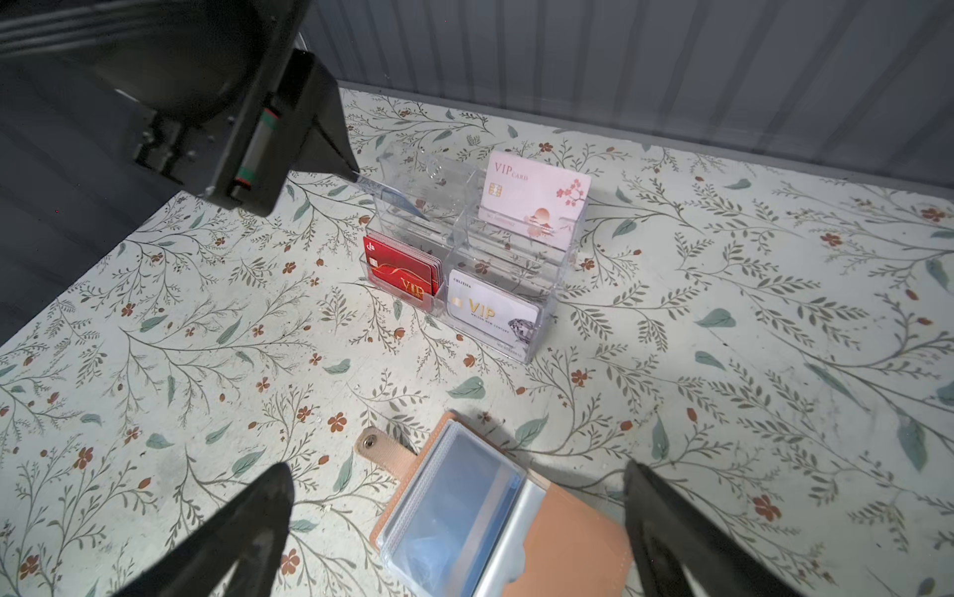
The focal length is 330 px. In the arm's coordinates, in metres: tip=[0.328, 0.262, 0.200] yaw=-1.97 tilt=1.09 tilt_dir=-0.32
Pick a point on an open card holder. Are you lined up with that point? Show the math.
Open card holder: at (578, 527)
Where the gripper would land if lowered vertically: (491, 518)
Gap right in the image ~ 0.056 m
Gap up in the image ~ -0.006 m
Image right, in the arm's axes = (cos(yaw), sin(yaw)) = (cos(-1.97), sin(-1.97)) = (-0.389, -0.921)
Image up, in the arm's axes = (-sin(yaw), cos(yaw)) = (0.921, -0.389)
Move = gap right * image right + gap up * image up = 0.056 * (-0.389, -0.921) + (-0.006) * (0.921, -0.389) = (-0.027, -0.049) m
Goal = tip + move = (0.328, 0.262) + (-0.027, -0.049) = (0.301, 0.213) m
Length of the move = sqrt((-0.027)**2 + (-0.049)**2) = 0.056 m
Lined up (within 0.02 m)? 0.056 >= 0.02, so no
